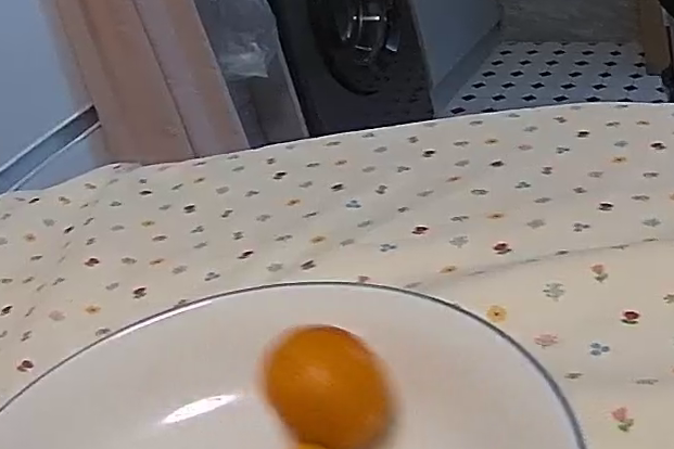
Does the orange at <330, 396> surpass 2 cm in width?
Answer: Yes.
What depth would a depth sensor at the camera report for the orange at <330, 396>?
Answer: Around 24.8 cm.
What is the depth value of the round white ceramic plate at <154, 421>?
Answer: Around 29.3 cm.
